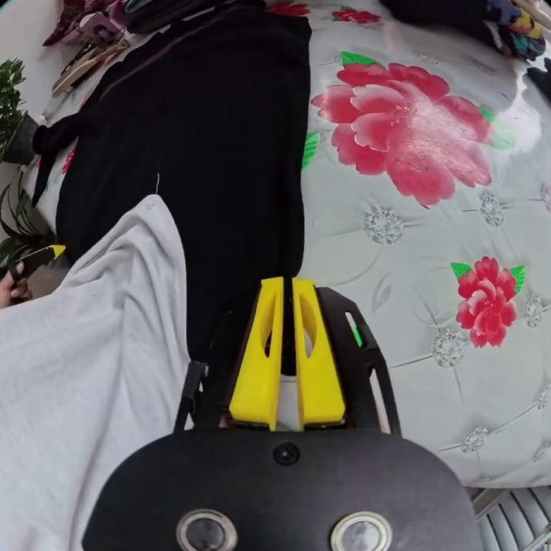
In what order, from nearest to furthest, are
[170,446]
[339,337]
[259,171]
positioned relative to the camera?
[170,446], [339,337], [259,171]

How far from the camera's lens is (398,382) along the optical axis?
14.5 cm

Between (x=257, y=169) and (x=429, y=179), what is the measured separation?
0.519 feet

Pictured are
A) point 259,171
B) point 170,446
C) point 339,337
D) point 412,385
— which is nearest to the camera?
point 170,446

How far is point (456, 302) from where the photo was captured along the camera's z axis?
0.457 feet

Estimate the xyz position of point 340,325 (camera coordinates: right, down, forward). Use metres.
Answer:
(0.027, 0.020, 0.085)

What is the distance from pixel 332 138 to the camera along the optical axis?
176mm

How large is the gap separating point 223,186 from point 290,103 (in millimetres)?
114

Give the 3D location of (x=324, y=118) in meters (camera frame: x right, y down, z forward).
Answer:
(0.047, -0.155, 0.179)

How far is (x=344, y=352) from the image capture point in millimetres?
74

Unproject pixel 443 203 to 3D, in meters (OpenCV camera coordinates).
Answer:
(0.144, -0.063, 0.147)

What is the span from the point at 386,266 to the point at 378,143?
0.374 ft

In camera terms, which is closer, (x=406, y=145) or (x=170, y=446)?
(x=170, y=446)

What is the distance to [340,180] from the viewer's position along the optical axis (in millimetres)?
173

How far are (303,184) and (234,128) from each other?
0.346ft

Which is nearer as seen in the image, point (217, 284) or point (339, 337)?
point (339, 337)

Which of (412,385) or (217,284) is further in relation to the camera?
(217,284)

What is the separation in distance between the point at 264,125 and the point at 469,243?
0.222 m

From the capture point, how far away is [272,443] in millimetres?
44

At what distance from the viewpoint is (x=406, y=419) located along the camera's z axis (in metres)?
0.138

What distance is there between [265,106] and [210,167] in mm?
89

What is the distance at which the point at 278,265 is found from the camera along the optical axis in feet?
0.598

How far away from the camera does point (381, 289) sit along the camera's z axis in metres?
0.158
